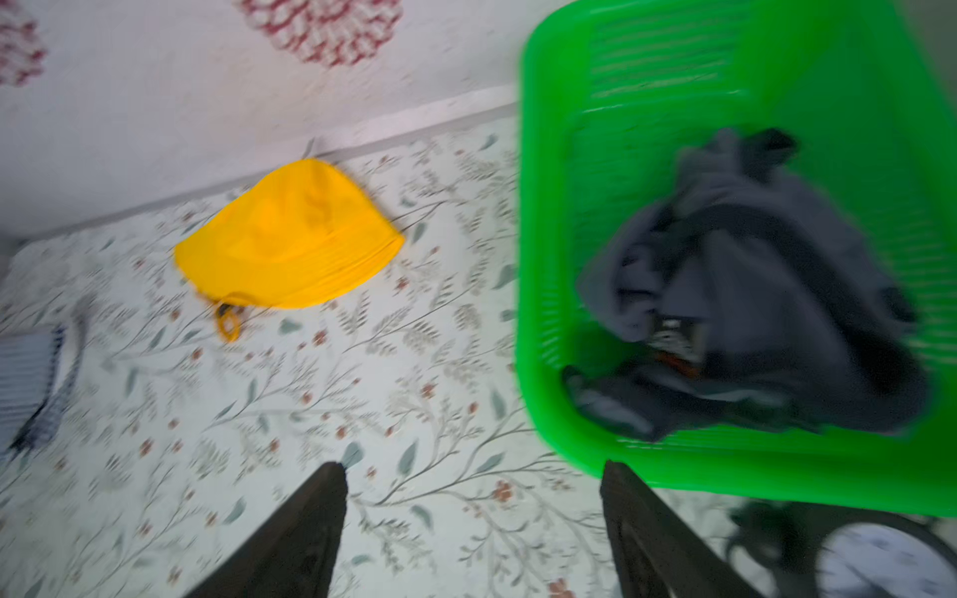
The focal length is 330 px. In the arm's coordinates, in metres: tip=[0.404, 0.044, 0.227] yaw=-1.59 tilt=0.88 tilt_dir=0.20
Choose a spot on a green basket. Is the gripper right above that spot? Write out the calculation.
Green basket: pixel (534, 259)
Spot straight below the gripper: (536, 450)
Error right in the picture ≈ 0.016 m
Error up in the picture ≈ 0.122 m
Picture right, in the arm's axes = (cos(yaw), sin(yaw)) = (cos(-1.59), sin(-1.59)) = (-0.019, -1.000)
Picture up, in the arm's axes = (-sin(yaw), cos(yaw)) = (1.000, -0.019)
Move = error right × picture right + error up × picture up = 0.016 × (-0.019, -1.000) + 0.122 × (1.000, -0.019) = (0.122, -0.018) m
Target = tip + move = (0.404, 0.044) + (0.122, -0.018) = (0.526, 0.026) m
Distance to move = √(0.122² + (-0.018)²) = 0.123 m
Lined up (within 0.02 m)? 0.123 ≥ 0.02, so no
